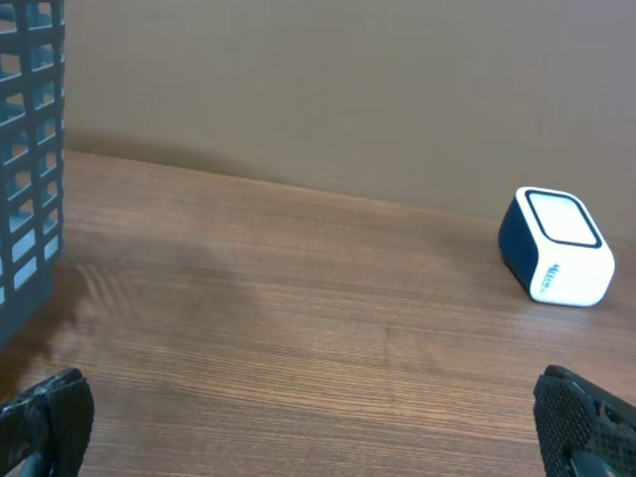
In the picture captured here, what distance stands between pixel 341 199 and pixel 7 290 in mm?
420

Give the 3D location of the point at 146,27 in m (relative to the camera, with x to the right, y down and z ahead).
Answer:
(-0.214, -0.264, 0.533)

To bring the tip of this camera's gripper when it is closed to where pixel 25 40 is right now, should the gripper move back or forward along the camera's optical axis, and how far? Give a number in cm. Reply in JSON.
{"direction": "forward", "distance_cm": 13.8}

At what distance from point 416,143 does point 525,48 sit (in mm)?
172

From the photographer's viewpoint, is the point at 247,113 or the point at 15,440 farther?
the point at 247,113

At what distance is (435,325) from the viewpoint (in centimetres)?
39.8

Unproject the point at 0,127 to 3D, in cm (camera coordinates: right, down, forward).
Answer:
(-17.0, -5.9, 22.8)

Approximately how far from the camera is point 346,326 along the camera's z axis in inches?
14.78

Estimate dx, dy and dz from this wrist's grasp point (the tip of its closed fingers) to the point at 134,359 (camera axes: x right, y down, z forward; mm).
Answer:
(-129, 52, 210)

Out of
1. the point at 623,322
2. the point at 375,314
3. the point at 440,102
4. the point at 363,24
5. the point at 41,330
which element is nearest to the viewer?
the point at 41,330

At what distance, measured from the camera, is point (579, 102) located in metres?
0.560

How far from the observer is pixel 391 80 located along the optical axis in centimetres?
55.5

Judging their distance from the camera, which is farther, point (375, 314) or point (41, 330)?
point (375, 314)

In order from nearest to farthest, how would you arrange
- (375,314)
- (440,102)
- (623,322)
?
(375,314) → (623,322) → (440,102)

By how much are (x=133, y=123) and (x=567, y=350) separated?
0.589 m

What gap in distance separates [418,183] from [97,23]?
0.471 meters

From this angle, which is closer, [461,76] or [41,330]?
[41,330]

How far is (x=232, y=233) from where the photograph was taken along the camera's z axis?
48.0 centimetres

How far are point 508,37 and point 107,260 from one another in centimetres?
52.0

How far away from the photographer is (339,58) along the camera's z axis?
54.4cm

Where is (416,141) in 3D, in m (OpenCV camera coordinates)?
(0.136, -0.134, 0.594)

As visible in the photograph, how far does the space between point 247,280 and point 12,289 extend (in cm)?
18.7

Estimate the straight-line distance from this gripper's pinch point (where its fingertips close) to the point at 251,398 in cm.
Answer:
21.7

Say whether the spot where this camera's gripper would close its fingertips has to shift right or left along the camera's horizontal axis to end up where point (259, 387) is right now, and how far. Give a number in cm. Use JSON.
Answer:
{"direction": "left", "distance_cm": 4.0}

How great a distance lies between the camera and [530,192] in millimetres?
503

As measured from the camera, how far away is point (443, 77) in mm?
551

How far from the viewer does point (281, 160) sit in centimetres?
61.5
